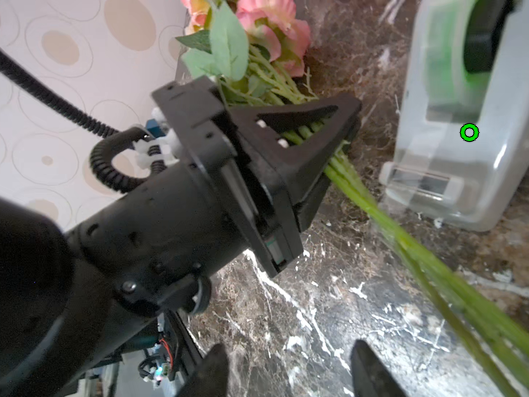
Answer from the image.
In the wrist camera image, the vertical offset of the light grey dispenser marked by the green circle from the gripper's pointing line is 71 mm up.
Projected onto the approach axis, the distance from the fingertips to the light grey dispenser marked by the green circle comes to 51 mm.
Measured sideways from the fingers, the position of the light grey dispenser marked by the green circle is 79 mm right.
